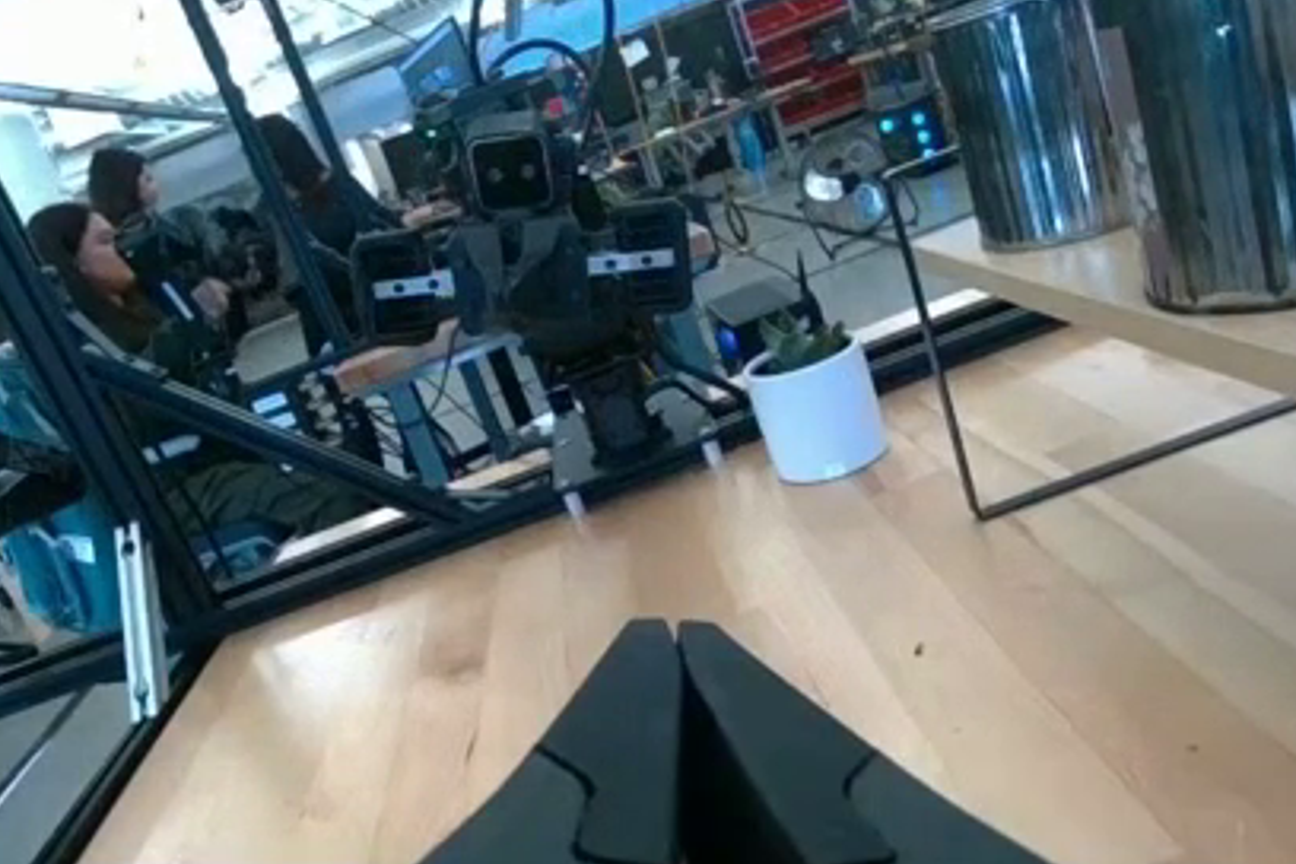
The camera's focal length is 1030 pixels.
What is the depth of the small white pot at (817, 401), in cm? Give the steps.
Physical size ≈ 7.4 cm
Edges: (760, 425), (878, 399)
Apparent size = √((878 − 760)² + (425 − 399)²) = 121 px
Distance = focal length × physical size ÷ apparent size = 1030 × 7.4 ÷ 121 = 63.0 cm
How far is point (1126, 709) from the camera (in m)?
0.360
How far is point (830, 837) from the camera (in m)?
0.063
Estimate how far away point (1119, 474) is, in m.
0.511
